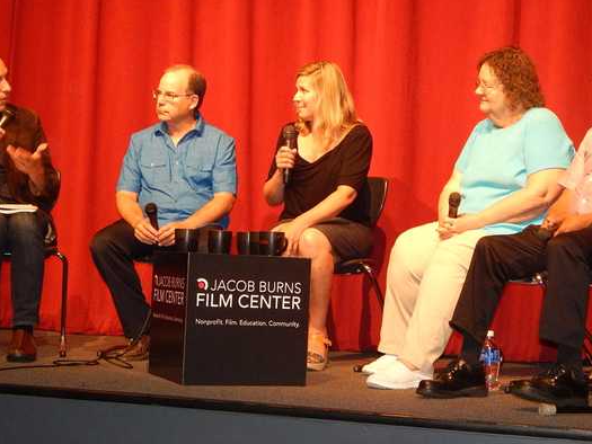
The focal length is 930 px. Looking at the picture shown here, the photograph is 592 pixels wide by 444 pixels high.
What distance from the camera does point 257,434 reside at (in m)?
2.50

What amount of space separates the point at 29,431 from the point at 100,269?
108 centimetres

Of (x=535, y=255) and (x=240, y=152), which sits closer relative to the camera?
(x=535, y=255)

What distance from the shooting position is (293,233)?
3486 millimetres

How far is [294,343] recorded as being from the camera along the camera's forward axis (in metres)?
3.03

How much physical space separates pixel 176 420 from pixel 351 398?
0.52 metres

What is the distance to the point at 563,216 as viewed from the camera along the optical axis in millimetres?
3100

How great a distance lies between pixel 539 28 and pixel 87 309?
2607 millimetres

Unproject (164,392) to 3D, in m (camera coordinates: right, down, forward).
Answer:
(-0.39, 0.50, 2.73)

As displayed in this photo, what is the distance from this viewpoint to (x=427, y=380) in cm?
283

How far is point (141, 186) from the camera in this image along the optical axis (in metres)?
4.00

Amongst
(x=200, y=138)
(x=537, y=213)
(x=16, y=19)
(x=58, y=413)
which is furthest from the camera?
(x=16, y=19)

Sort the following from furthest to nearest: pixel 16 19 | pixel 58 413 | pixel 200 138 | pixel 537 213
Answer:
pixel 16 19 → pixel 200 138 → pixel 537 213 → pixel 58 413

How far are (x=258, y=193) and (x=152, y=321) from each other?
4.61 feet

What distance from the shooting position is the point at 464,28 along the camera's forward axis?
418 cm

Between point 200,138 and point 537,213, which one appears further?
point 200,138

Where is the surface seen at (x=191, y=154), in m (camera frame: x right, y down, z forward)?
(-0.44, -0.28, 3.89)

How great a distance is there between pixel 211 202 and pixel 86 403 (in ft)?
4.28

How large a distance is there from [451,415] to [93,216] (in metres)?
2.87

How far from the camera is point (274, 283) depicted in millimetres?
3022

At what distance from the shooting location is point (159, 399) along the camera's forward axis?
2.61 meters

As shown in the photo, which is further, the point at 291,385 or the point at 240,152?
the point at 240,152

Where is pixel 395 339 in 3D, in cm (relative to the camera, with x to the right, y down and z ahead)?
(36, 43, 334)
